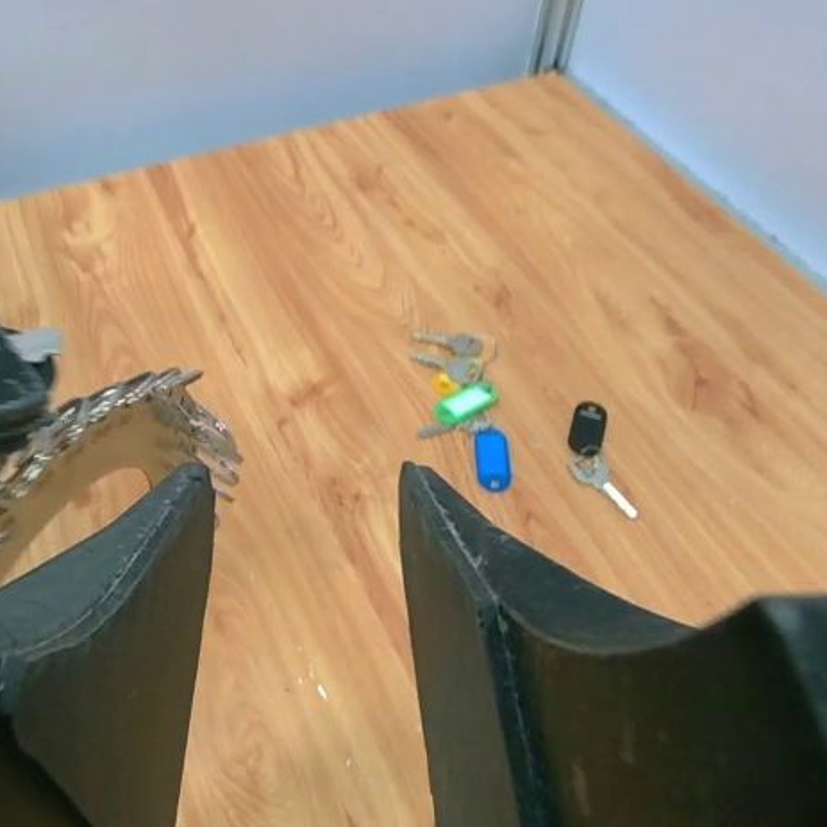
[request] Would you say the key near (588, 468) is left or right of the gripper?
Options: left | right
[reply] right
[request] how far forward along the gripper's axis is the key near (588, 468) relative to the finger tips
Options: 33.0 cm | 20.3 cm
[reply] 20.3 cm
